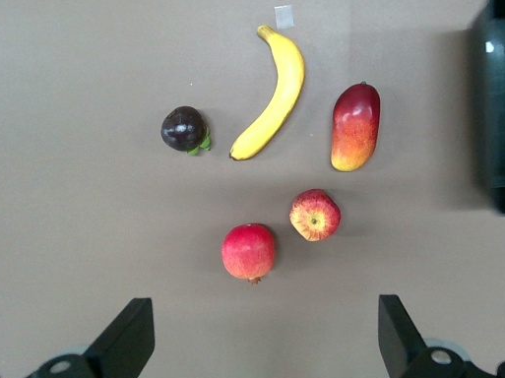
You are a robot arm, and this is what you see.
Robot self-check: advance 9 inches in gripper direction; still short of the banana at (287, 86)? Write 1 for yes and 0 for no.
1
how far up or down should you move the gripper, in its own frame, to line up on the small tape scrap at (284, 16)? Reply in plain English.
The gripper's vertical error to the small tape scrap at (284, 16), expressed in its own frame, is 9.0 inches up.
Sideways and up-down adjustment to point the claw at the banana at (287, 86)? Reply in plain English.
The offset is 0.1 inches right and 5.2 inches up.
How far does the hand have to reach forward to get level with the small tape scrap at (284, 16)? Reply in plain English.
That'd be 15.1 inches.
